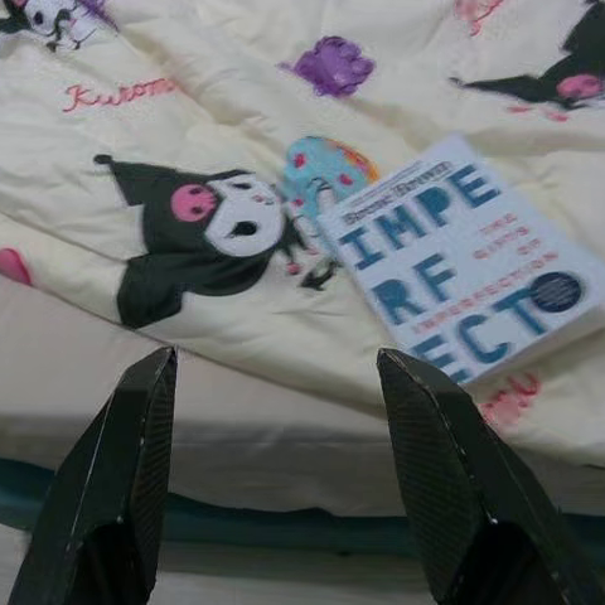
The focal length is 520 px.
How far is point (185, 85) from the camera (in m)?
0.57
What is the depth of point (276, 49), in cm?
58.2
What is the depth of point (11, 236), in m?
0.49
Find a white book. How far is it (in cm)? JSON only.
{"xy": [468, 259], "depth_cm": 39.3}
